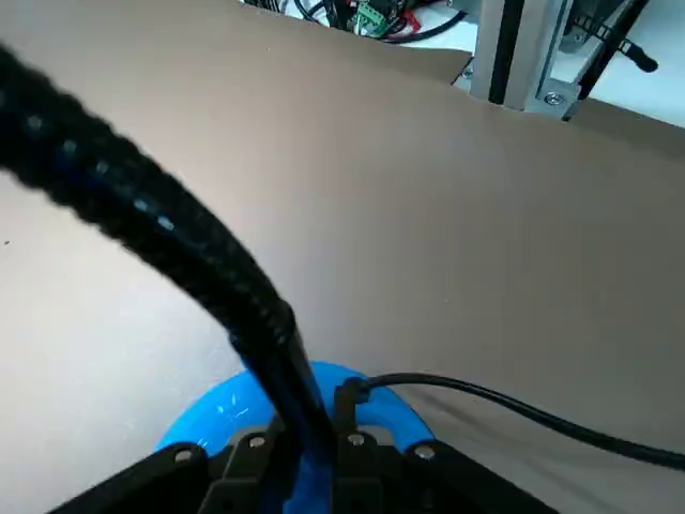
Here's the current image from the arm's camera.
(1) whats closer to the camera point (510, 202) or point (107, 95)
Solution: point (510, 202)
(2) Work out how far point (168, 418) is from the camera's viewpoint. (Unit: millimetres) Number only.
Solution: 185
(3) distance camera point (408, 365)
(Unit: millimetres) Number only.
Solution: 182
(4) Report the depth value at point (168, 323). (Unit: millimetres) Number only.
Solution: 211
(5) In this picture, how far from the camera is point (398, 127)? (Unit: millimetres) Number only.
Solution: 261
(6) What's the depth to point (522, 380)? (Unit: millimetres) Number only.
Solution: 172
